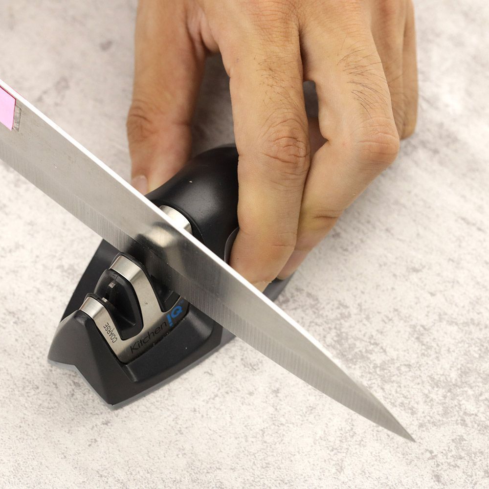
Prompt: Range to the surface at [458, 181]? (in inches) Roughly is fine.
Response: About 15 inches

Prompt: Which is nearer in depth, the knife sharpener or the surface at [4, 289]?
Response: The knife sharpener

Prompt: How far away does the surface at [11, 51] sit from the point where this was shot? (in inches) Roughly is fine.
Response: About 16 inches

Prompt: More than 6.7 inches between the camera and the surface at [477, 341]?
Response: Yes

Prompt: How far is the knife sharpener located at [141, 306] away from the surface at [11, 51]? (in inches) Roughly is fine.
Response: About 6 inches

